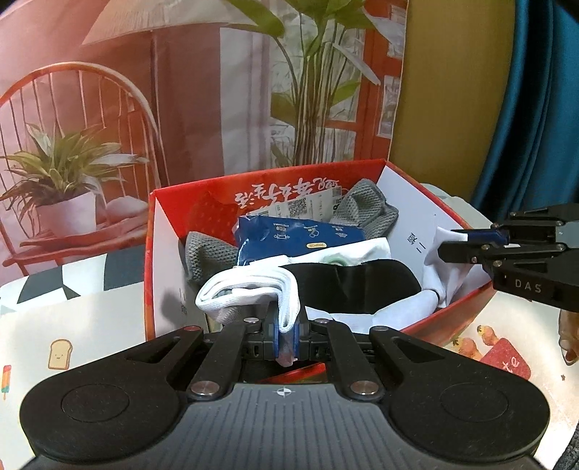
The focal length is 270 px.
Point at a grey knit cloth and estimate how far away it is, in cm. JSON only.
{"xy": [365, 210], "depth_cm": 33.3}
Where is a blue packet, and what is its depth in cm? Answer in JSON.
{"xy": [296, 235], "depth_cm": 24.1}
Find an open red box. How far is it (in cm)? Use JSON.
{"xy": [169, 203], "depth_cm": 27.2}
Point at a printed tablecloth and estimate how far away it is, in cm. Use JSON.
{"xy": [72, 325], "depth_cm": 25.2}
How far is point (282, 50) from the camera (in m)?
0.382
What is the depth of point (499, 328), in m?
0.273
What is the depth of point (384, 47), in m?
0.429
